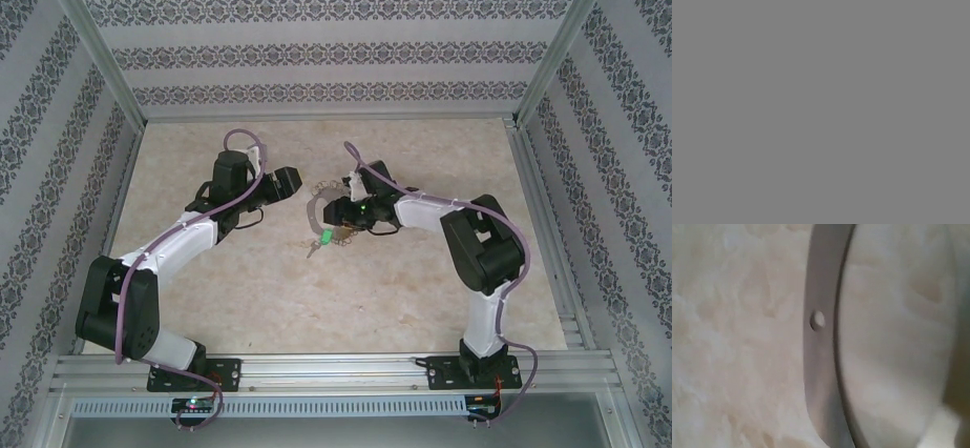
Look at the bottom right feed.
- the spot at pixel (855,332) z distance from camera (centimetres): 13.4
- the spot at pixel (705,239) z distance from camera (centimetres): 21.7
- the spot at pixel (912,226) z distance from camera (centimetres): 11.7
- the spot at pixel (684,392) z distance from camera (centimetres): 24.3
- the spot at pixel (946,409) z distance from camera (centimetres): 10.8
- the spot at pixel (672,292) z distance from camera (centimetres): 25.2
